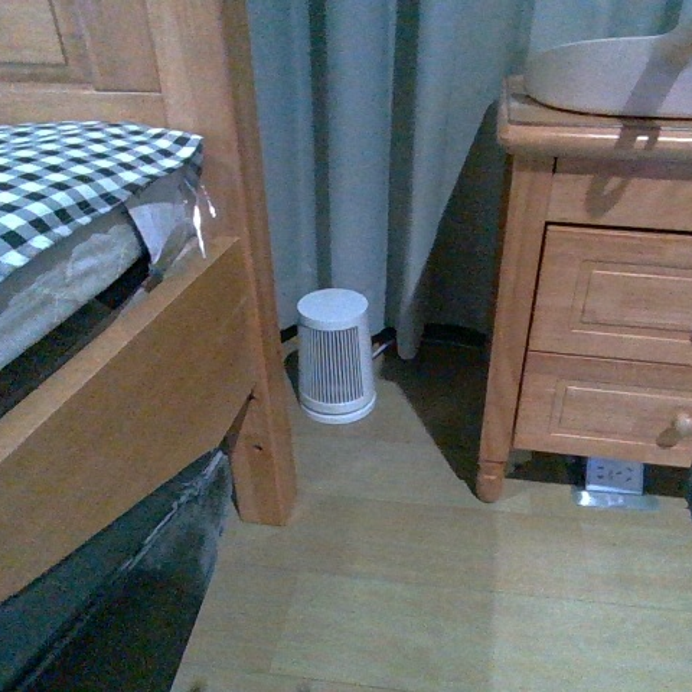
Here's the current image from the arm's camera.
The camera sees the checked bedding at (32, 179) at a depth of 33.0 centimetres.
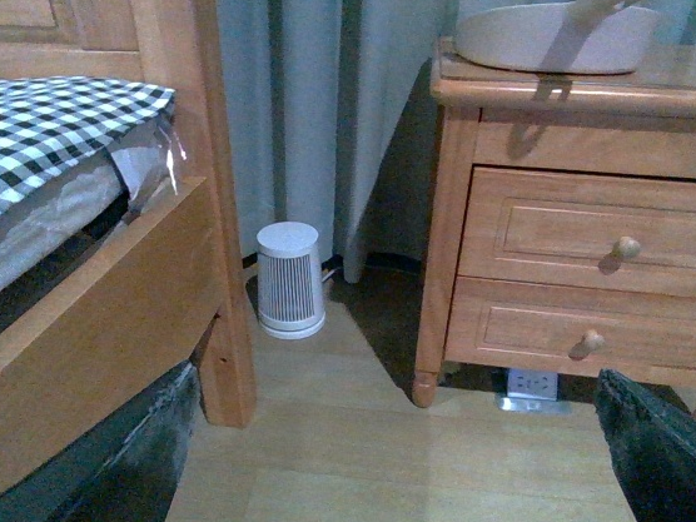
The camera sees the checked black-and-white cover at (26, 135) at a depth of 32.1 centimetres.
